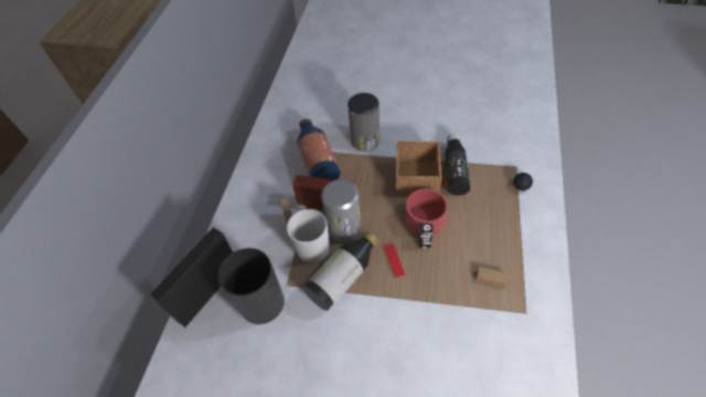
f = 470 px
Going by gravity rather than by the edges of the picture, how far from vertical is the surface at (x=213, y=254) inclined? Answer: 0 degrees.
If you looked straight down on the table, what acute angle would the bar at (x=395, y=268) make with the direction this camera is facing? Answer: 11 degrees.
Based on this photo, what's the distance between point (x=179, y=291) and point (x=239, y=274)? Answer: 4.1 inches.
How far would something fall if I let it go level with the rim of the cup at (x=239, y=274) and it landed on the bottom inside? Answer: 4.7 inches.
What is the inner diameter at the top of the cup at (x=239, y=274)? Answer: 3.2 inches.
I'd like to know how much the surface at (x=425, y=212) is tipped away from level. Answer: 1 degree.
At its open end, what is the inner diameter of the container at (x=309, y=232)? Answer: 2.7 inches.
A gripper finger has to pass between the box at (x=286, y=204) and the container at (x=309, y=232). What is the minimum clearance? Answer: 1.2 inches.
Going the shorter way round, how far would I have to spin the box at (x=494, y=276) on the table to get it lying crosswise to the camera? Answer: 17 degrees.
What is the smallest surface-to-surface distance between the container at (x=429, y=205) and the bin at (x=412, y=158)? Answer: 0.7 inches.
